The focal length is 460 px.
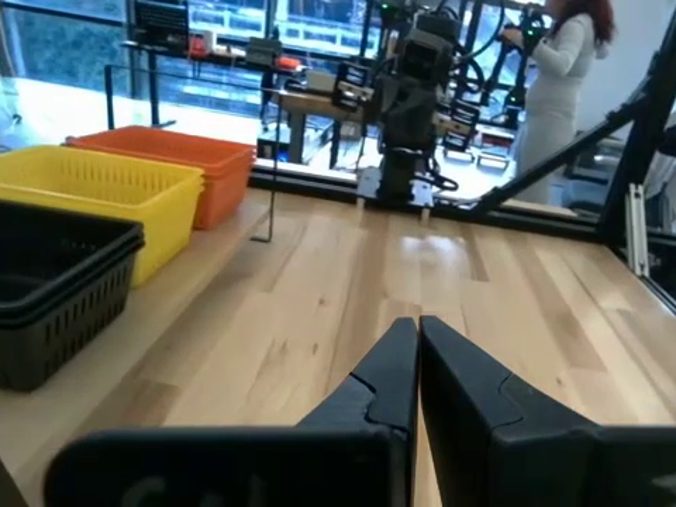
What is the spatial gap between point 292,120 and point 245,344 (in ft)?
5.837

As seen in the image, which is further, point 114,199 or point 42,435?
point 114,199

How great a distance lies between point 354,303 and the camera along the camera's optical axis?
18.76 inches

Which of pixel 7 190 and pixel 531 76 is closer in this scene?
pixel 7 190

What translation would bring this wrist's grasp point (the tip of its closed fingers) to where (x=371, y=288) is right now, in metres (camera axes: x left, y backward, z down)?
(-0.019, -0.401, 0.018)

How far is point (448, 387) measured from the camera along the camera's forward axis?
0.248ft

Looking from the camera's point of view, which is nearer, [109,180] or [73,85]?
[109,180]

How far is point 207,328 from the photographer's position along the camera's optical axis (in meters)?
0.409

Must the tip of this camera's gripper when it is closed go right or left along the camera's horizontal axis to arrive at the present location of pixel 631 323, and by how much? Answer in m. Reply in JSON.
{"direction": "right", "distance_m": 0.321}

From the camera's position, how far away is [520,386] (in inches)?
2.67

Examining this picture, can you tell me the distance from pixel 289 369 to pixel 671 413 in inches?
12.90

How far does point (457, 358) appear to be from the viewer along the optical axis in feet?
0.261

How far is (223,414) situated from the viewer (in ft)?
1.052

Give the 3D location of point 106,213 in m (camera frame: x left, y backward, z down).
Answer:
(0.159, -0.326, -0.028)

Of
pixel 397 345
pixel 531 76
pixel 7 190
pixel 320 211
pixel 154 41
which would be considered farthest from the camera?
pixel 154 41

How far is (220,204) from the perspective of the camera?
19.19 inches

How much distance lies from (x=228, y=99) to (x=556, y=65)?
2.629m

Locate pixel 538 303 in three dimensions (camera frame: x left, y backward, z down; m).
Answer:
(-0.237, -0.521, 0.059)

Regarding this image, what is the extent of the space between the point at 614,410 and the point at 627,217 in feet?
1.452

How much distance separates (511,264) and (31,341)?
548 millimetres

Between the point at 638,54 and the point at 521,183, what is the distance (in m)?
3.555

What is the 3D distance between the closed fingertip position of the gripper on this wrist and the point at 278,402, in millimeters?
253

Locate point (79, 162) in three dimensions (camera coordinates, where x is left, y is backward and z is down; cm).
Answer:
(23.2, -42.7, -8.2)

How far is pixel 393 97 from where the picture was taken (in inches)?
21.10

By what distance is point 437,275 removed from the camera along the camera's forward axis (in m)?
0.558

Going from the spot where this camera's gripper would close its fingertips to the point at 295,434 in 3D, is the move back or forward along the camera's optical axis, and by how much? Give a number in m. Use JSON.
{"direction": "back", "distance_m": 0.073}

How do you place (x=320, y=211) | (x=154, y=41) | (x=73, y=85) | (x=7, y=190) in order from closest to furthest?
(x=7, y=190)
(x=320, y=211)
(x=154, y=41)
(x=73, y=85)
